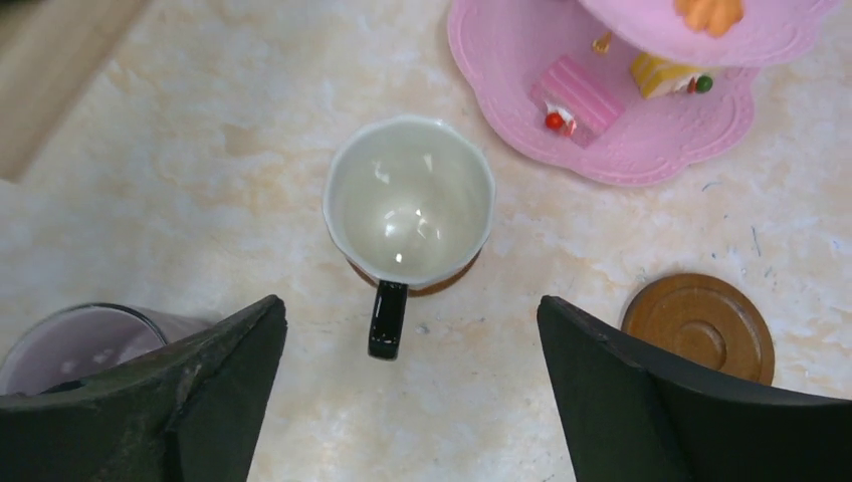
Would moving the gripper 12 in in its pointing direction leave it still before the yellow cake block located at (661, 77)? no
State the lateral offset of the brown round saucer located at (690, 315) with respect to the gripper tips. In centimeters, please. 19.8 cm to the right
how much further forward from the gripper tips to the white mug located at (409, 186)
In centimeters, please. roughly 10.8 cm
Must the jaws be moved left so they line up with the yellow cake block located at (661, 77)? no
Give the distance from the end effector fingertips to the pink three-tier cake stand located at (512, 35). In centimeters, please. roughly 30.4 cm
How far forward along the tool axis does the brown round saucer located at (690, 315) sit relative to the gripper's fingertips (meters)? roughly 0.083 m
